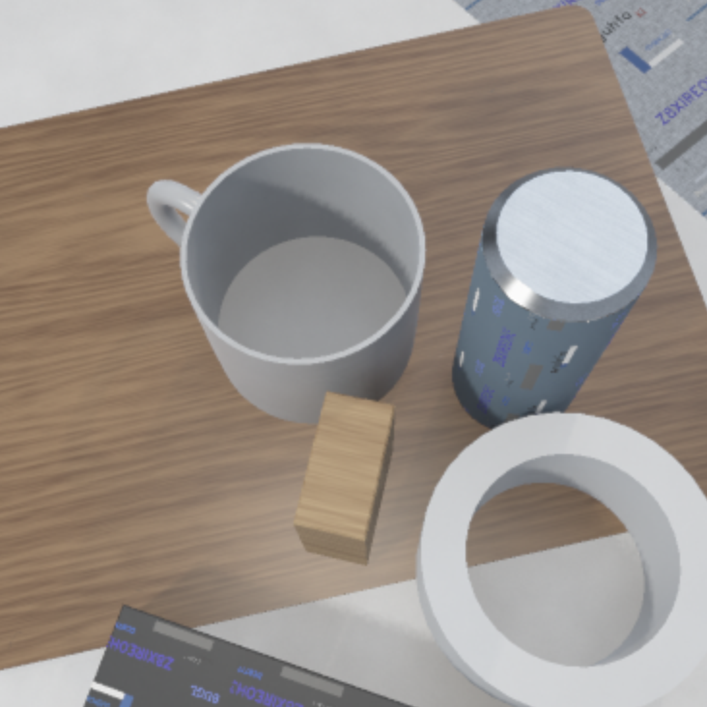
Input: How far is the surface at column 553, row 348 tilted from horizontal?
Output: 90°
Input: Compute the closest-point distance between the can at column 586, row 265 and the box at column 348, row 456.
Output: 35 millimeters
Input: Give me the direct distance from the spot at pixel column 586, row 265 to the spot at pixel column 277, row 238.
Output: 180 millimeters
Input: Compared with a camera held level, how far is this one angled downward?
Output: 69°
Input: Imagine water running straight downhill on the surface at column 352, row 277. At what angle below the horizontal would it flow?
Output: 0°
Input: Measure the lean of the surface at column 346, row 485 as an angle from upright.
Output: 90°
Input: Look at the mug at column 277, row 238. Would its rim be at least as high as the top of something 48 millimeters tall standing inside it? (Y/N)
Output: Y
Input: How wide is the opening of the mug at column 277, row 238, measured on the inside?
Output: 88 millimeters
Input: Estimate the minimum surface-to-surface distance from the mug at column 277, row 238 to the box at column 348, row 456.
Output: 6 millimeters
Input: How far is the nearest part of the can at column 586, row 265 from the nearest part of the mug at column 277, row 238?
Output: 18 millimeters
